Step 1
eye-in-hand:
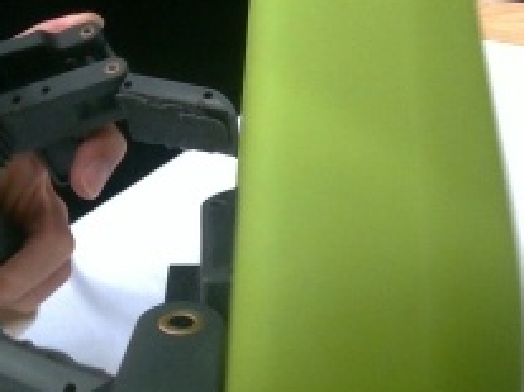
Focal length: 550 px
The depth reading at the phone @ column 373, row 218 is 0.05 m.
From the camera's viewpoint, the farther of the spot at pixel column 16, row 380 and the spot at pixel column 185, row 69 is the spot at pixel column 185, row 69.
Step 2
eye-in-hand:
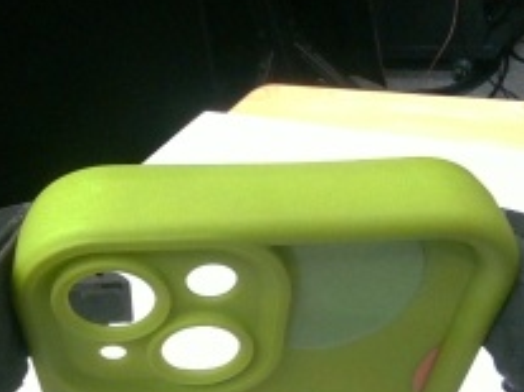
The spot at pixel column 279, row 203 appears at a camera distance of 0.08 m.
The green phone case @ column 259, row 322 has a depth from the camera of 0.09 m.
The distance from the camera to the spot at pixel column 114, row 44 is 1.24 m.
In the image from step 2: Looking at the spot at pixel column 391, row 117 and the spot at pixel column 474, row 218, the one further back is the spot at pixel column 391, row 117.
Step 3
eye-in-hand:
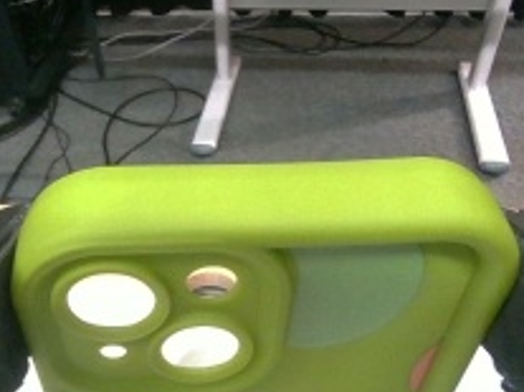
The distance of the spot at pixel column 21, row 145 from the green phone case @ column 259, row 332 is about 1.64 m.
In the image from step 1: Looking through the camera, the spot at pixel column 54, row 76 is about 0.18 m away.
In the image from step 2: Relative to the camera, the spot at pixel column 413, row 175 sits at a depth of 0.08 m.
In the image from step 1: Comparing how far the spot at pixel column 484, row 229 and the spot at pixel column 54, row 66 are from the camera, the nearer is the spot at pixel column 484, row 229.
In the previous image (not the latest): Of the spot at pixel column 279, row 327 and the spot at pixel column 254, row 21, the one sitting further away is the spot at pixel column 254, row 21.
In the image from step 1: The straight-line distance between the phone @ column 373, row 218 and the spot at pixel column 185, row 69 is 1.15 m.
